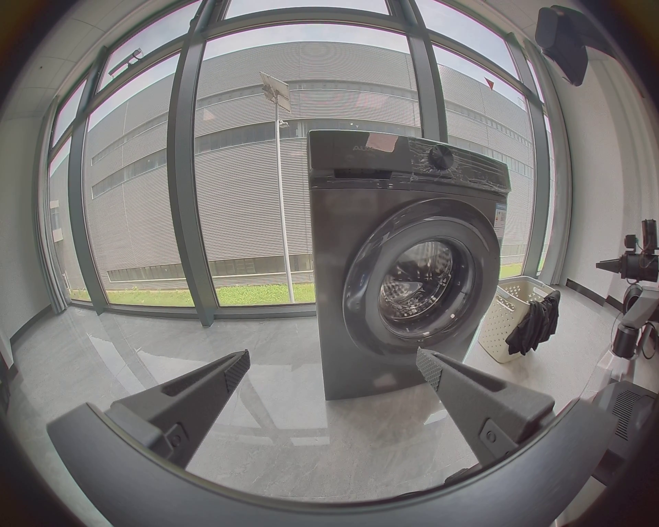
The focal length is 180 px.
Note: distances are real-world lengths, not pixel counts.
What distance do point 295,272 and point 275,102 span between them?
1.01 m

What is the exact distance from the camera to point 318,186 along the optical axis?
33.4 cm

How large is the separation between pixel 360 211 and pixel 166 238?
1.30 metres

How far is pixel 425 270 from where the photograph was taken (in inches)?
18.86

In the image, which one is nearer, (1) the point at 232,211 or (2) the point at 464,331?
(2) the point at 464,331

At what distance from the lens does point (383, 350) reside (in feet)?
1.47

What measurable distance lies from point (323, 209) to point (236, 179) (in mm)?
836

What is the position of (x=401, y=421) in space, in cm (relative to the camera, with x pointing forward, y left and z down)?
(46.8, -25.4, 55.5)

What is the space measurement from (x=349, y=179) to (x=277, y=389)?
0.79 m

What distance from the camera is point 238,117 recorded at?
0.77m

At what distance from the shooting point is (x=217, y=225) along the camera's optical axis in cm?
96.2

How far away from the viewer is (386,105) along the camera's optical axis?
80.7 cm

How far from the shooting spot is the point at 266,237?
1017 mm

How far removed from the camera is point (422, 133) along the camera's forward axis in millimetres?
880

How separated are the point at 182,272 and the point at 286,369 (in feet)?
3.18

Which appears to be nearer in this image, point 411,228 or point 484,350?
point 411,228

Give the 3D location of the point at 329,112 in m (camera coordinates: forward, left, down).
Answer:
(0.803, -0.003, -0.837)

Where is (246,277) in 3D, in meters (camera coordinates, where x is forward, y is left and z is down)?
(1.086, 0.531, 0.094)

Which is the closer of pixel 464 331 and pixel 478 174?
pixel 478 174

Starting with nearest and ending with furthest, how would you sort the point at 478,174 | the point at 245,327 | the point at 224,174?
the point at 478,174, the point at 224,174, the point at 245,327

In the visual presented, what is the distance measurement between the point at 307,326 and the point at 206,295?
680mm

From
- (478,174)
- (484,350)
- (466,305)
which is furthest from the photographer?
(484,350)

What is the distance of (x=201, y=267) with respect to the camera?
3.179ft
